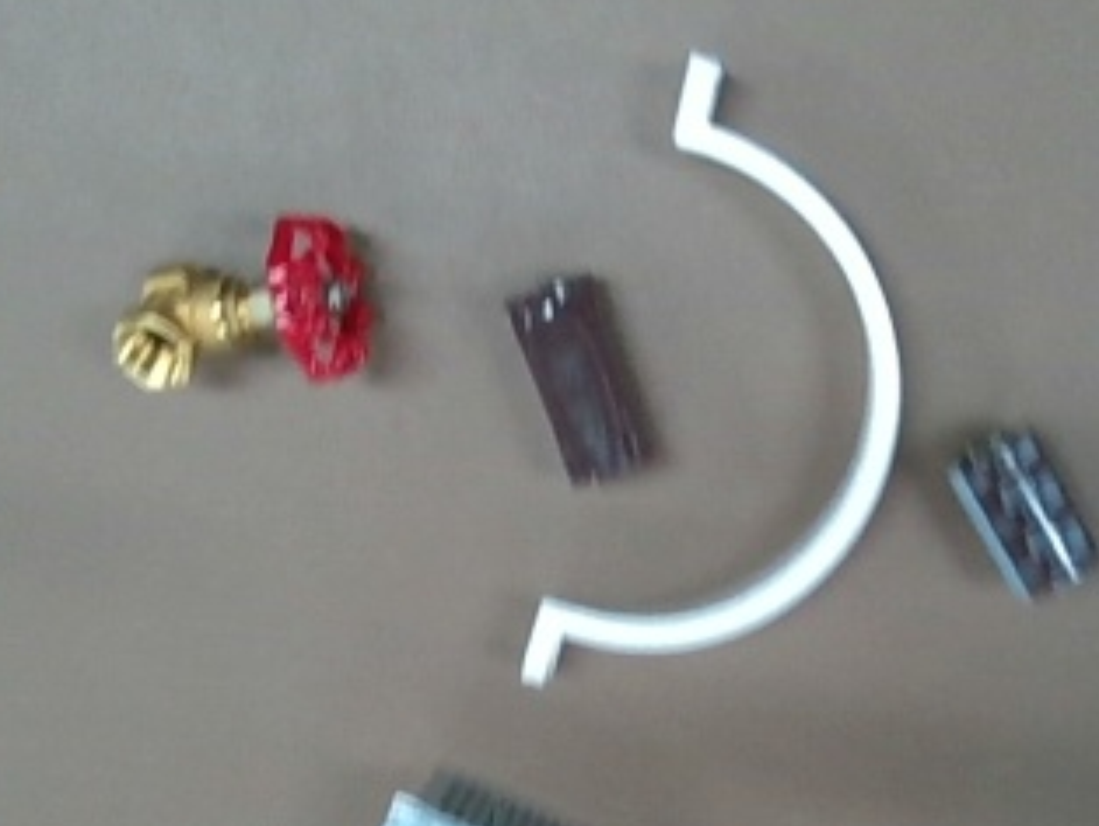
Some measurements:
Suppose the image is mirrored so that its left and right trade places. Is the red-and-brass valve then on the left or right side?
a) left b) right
b
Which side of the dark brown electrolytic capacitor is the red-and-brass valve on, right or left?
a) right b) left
b
